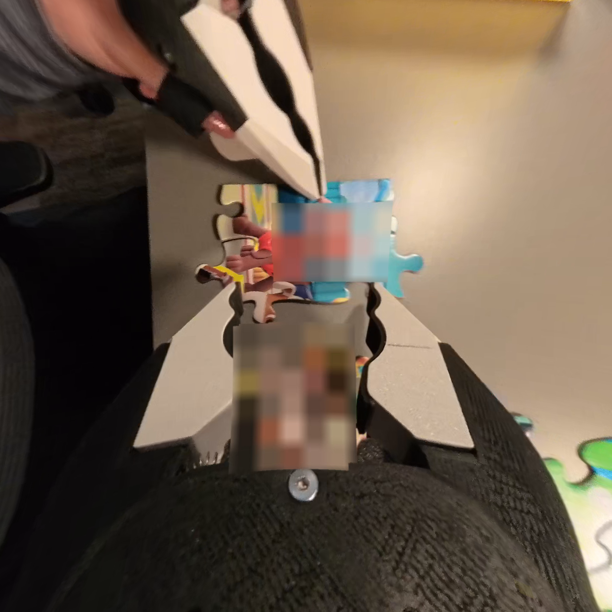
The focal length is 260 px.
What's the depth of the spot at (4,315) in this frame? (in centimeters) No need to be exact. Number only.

20

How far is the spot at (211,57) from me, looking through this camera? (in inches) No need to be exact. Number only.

4

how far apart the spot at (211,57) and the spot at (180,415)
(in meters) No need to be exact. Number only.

0.15

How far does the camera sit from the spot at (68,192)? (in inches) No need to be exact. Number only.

40

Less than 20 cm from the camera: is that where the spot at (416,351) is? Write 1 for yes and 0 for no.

1

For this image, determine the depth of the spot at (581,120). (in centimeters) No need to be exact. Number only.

19

